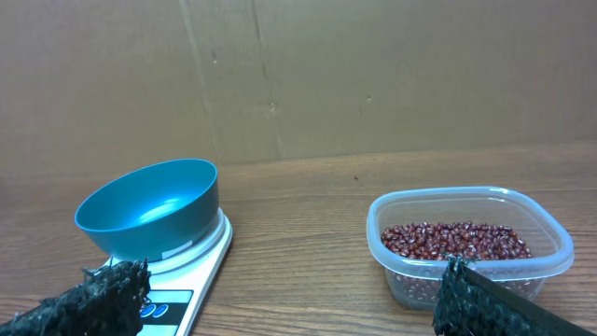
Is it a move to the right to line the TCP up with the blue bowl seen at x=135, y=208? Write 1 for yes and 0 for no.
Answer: 0
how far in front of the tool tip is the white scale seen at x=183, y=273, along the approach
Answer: 18.8 cm
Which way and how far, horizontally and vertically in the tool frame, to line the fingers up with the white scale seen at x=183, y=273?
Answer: 12.9 cm left, 18.2 cm down
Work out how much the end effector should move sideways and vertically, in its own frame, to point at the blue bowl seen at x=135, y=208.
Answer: 23.0 cm left, 16.1 cm down
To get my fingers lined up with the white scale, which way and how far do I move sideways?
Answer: 12.9 cm left
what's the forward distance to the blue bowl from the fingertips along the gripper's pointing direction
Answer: 29.2 cm
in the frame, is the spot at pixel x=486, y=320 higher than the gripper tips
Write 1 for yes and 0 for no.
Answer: 0
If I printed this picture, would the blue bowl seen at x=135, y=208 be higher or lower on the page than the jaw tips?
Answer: higher
